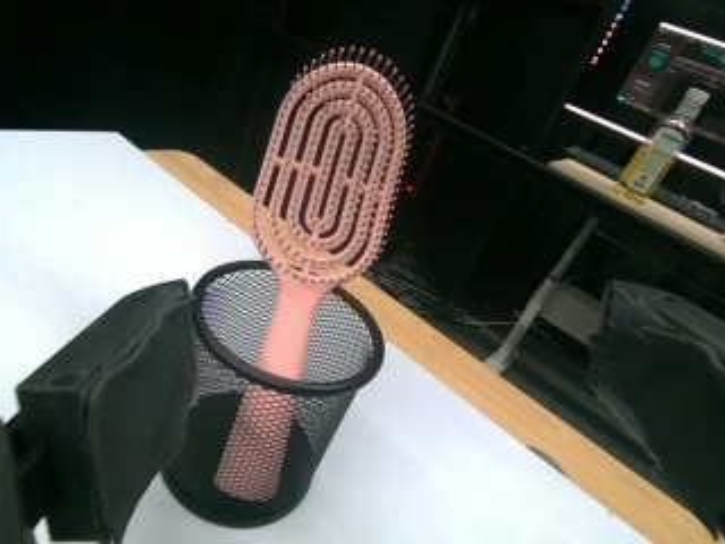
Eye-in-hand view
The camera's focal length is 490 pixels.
<question>How far away from the viewer does the cup at x=268, y=431 sit, in centimetres?</question>
<answer>20.1 cm.</answer>
<question>Estimate the distance from the camera to the brush at x=327, y=193. Measure in centimetres.</question>
<answer>26.4 cm.</answer>
<question>Which is closer to the camera if you compare the surface at x=703, y=223 and the surface at x=563, y=139?</question>
<answer>The surface at x=703, y=223.</answer>
